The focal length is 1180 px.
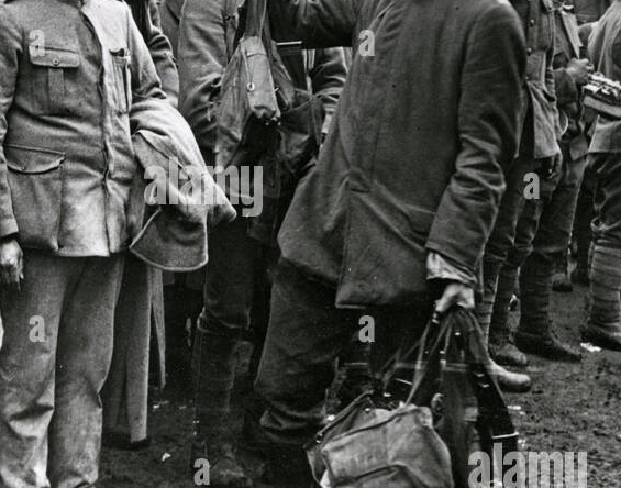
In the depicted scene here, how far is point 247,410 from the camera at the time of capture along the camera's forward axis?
5570 millimetres

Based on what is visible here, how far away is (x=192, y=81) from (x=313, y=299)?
4.90 feet

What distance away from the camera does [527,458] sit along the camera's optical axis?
583cm

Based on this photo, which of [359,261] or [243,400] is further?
[243,400]

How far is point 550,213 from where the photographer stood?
7.82m

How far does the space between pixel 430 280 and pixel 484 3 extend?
927 mm

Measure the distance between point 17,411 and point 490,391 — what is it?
1757mm

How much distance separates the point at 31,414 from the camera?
173 inches

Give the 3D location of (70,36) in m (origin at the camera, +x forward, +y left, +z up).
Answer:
(4.41, 0.91, 0.78)

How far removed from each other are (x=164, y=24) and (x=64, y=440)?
2359 millimetres

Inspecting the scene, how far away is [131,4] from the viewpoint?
17.3 feet

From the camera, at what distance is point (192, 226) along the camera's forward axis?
4.63 m

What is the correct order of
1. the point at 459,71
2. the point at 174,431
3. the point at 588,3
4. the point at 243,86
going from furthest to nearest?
1. the point at 588,3
2. the point at 174,431
3. the point at 243,86
4. the point at 459,71

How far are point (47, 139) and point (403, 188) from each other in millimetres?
1358

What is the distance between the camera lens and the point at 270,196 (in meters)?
5.27

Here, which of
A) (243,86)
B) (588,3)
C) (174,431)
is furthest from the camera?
(588,3)

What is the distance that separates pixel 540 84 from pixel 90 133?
3.37 metres

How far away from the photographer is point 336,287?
4.18 m

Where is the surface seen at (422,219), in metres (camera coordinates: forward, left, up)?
(3.99, -0.37, 0.08)

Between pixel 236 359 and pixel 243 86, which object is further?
pixel 236 359

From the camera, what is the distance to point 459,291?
3.85m

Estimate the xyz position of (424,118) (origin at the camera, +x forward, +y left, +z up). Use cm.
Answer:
(402, -38, 42)

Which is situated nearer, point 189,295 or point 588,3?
point 189,295
